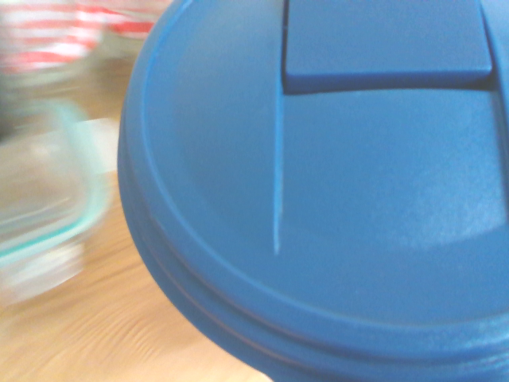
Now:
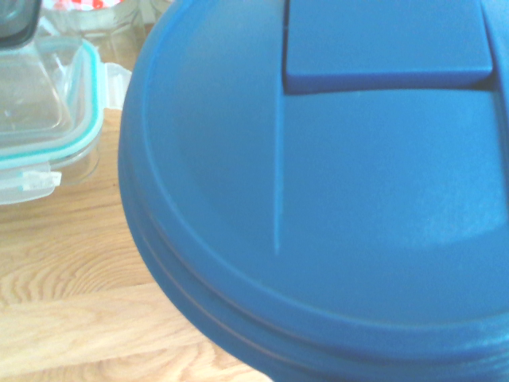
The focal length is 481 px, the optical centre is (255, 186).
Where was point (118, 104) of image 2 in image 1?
[110, 164]
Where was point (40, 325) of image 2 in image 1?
out of view
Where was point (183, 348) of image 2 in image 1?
out of view
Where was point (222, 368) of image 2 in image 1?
out of view
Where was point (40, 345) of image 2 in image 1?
out of view
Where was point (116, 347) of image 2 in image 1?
out of view
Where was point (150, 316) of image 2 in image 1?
out of view
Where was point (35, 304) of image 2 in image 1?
out of view
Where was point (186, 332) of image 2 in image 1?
out of view
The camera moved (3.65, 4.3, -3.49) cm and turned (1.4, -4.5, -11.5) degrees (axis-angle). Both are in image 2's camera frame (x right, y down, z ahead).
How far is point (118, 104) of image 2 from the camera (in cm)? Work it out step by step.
Match in image 1: (110, 164)
Lens distortion: small
With the camera's turn undone = (110, 164) rotated by (-1.4, 4.5, 11.5) degrees = (156, 152)
Disparity in y = 152 - 104 = 48 px
Pixels from centre = 152 - 186 = -34 px
Depth = (focal length * move down - pixels from centre * move ahead) / disparity = (481 * 4.3 - (-34) * (-3.49)) / 48 = (2068.3 - 118.66) / 48 = 1949.64 / 48 = 40.6 cm
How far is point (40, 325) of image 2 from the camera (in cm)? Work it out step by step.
Match in image 1: out of view, so can't triangulate
Estimated depth: about 35.7 cm
